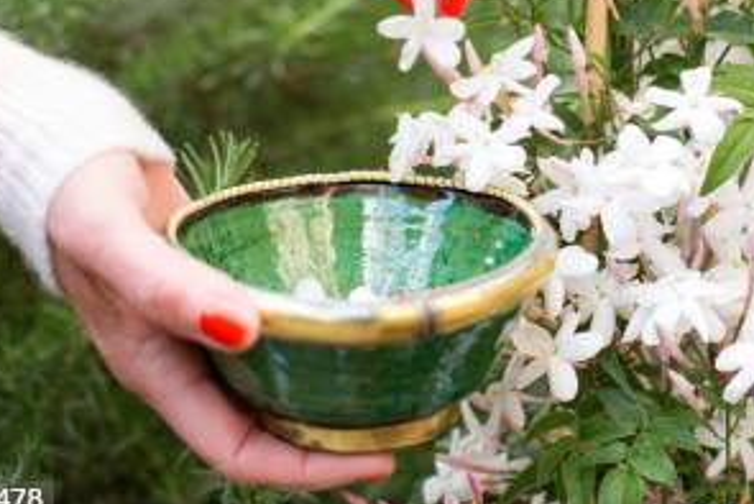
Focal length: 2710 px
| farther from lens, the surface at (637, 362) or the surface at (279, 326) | the surface at (637, 362) |
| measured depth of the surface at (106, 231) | 94.9 cm |
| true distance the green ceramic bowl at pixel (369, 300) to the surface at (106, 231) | 12.8 cm |
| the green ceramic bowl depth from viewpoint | 87.1 cm |
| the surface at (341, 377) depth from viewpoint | 87.9 cm |
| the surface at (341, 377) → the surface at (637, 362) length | 17.8 cm |
